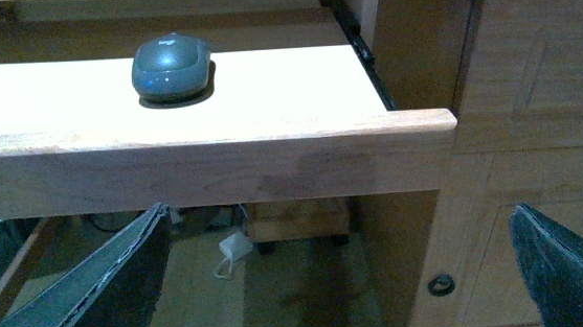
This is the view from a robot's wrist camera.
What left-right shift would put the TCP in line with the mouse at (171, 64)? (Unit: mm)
104 to the left

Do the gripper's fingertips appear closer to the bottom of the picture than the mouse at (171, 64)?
yes

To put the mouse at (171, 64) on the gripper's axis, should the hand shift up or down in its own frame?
down

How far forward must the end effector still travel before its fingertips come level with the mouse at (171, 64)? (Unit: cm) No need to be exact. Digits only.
21

